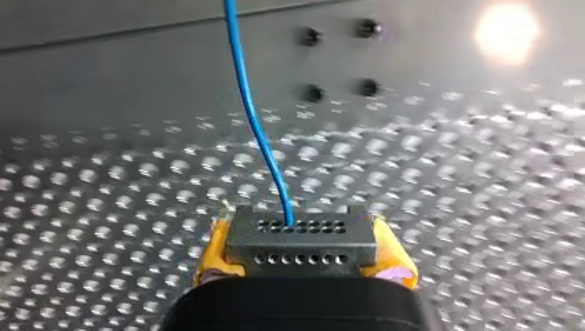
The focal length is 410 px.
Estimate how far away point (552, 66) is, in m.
0.218
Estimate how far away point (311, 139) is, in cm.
24.3
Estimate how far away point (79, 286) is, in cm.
29.2
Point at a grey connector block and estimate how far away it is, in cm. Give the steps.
Location: (323, 247)
Edges: (226, 242), (375, 242)
Size in pixels = 375 - 226 = 149 px
Actual size ≈ 4.0 cm
Depth = focal length × actual size / size in pixels = 410 × 4.0 / 149 = 11.0 cm
